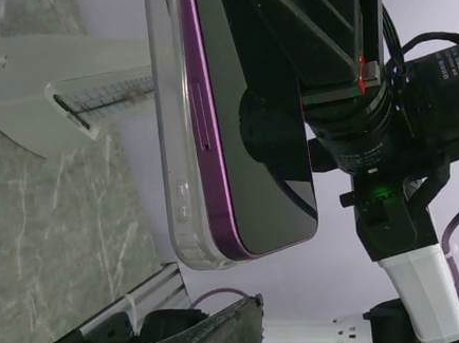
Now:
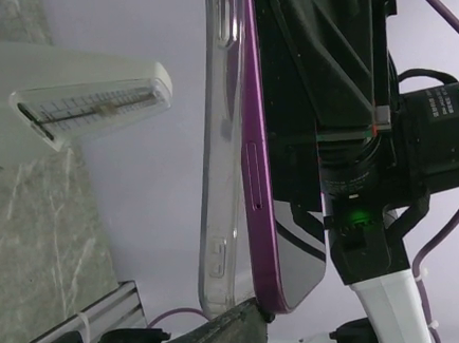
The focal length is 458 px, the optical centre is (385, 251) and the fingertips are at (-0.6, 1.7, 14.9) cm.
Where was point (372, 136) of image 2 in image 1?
[373, 100]
